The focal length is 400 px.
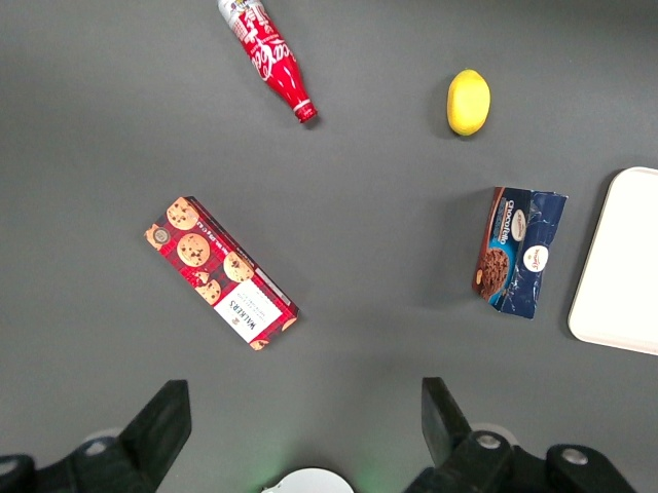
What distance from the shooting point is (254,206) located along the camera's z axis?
55.9cm

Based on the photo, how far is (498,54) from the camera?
500 millimetres

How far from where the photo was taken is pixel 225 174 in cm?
55.0

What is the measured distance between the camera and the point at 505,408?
63.2cm

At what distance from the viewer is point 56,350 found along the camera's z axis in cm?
61.1

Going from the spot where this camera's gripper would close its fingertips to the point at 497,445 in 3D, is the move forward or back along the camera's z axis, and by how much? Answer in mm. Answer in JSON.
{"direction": "back", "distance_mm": 60}

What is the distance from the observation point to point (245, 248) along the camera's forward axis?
0.569 meters

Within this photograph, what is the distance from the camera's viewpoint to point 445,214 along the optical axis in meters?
0.556

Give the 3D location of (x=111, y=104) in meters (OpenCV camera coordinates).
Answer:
(-0.291, -0.196, 0.524)

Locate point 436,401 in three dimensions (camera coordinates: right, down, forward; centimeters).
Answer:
(3.4, 4.9, 13.1)

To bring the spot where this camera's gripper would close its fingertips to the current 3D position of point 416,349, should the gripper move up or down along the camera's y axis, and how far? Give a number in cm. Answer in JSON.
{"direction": "down", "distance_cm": 9.7}

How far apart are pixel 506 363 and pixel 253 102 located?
53.0cm

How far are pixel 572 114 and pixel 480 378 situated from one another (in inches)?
15.69

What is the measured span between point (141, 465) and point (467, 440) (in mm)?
89

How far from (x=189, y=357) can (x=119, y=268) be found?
0.554ft

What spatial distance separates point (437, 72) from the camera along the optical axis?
509 millimetres

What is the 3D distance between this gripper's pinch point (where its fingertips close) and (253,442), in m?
0.573

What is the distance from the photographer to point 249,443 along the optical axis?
25.95 inches

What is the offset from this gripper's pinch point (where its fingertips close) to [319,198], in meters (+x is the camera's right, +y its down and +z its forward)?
(-0.005, -0.126, 0.390)

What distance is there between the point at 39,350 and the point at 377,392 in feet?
1.735

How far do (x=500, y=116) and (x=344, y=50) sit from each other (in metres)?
0.219

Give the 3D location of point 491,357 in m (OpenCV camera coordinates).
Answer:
(0.245, 0.162, 0.607)
